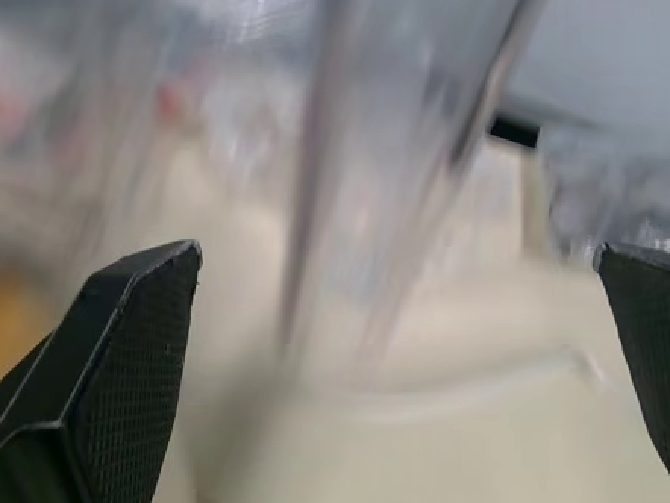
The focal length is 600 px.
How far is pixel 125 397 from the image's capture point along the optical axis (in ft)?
0.22

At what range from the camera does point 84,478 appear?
2.34 inches

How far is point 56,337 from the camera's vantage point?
6.4cm

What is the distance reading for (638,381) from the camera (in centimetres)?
9.2

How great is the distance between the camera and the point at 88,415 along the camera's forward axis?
0.195 feet

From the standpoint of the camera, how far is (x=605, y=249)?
0.10 m
